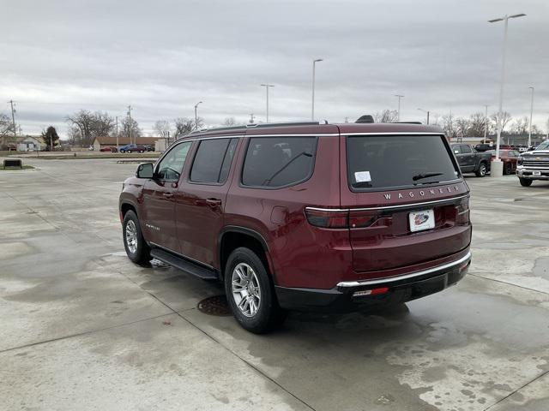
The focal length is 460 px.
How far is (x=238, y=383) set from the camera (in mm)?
3416

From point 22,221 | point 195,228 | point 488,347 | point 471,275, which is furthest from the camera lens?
point 22,221

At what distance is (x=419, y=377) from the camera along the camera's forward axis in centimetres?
350

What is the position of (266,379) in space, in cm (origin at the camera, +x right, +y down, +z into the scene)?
(-6, 130, 347)

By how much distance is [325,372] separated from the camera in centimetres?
359

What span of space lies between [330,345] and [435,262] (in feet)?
3.80

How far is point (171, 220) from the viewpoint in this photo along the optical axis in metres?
5.42

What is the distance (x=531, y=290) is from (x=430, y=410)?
3068 mm

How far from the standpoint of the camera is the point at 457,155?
80.9 feet

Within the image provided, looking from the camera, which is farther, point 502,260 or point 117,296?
point 502,260

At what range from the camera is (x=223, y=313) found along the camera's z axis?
4.81 metres

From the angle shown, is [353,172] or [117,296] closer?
[353,172]

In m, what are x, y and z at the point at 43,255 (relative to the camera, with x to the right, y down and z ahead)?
(-3.67, 0.80, 7.38)

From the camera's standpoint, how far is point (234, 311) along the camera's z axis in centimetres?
446

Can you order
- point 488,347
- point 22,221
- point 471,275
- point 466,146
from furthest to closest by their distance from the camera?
point 466,146 → point 22,221 → point 471,275 → point 488,347

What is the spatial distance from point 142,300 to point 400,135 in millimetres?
3290

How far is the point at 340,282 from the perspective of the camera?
11.3 ft

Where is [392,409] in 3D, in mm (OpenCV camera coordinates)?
(778, 1350, 3066)

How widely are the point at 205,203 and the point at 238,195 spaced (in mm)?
587

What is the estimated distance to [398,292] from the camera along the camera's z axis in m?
3.62

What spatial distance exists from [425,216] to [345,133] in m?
0.96

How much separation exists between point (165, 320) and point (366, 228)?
2331 millimetres
